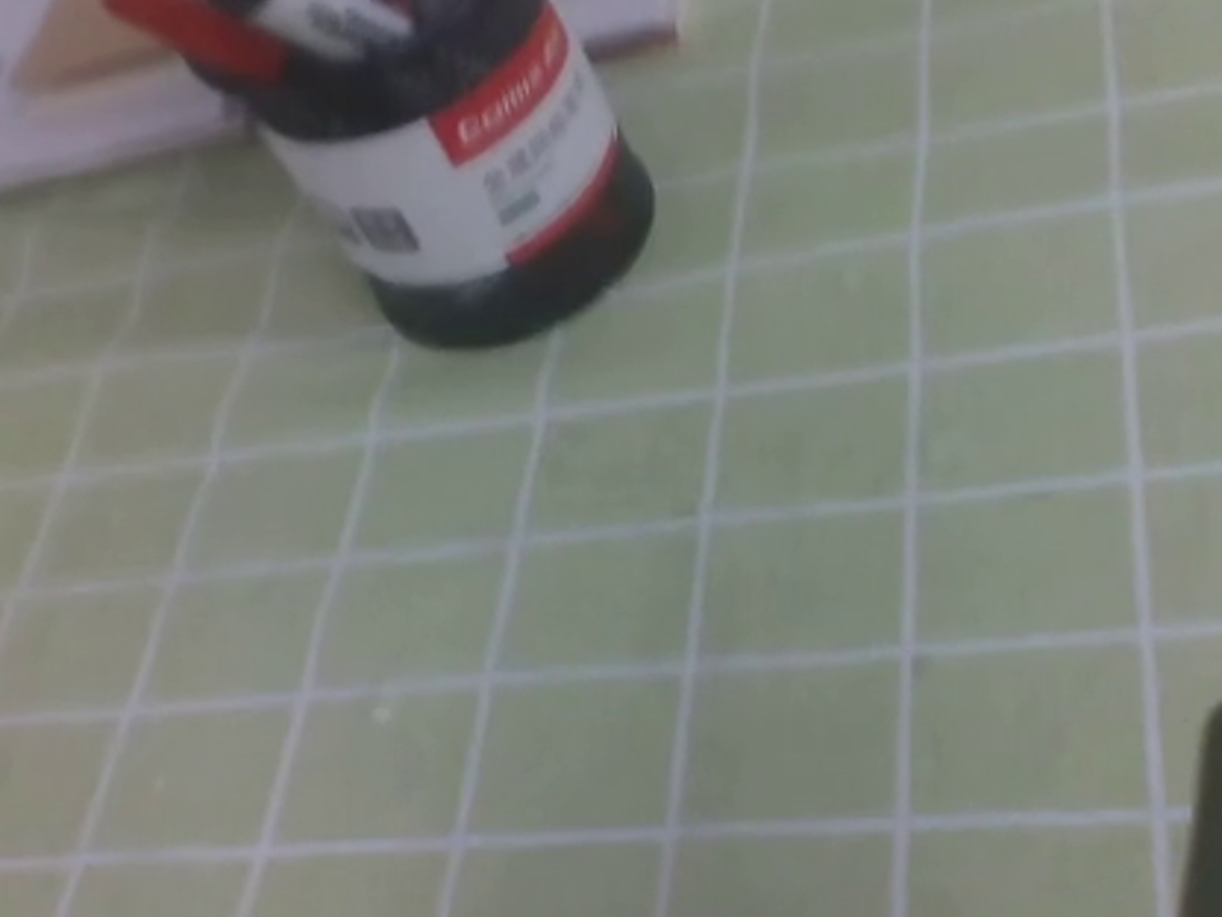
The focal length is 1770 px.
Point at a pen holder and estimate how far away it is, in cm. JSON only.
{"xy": [462, 154], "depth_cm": 42.2}
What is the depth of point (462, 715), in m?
0.396
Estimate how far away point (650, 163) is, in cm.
49.3
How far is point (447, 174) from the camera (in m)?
0.425
